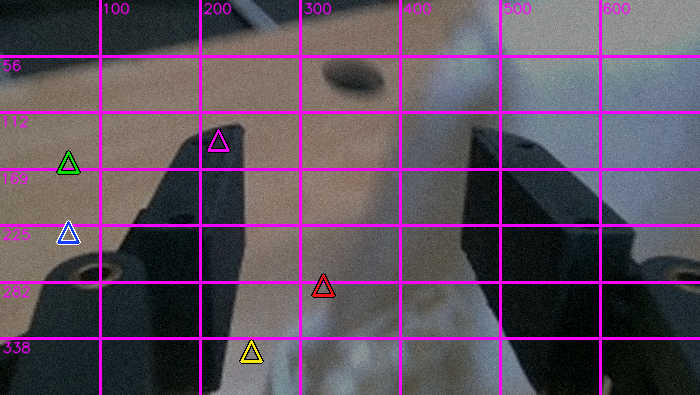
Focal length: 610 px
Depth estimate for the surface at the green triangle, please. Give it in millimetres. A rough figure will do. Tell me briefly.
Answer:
The camera is 337 mm from the surface at the green triangle.
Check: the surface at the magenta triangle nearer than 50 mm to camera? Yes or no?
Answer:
No.
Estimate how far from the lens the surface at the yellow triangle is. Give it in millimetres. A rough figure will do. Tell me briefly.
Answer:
Looks like 281 mm.
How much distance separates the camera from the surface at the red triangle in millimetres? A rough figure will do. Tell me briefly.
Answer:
I'd say 317 mm.
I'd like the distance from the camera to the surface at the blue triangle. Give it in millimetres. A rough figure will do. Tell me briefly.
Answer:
Maybe 303 mm.
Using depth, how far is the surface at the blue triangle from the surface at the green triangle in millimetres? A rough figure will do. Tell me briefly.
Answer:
It comes to 54 mm.
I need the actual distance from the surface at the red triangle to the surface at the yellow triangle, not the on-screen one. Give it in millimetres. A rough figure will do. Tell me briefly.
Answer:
The distance is about 55 mm.
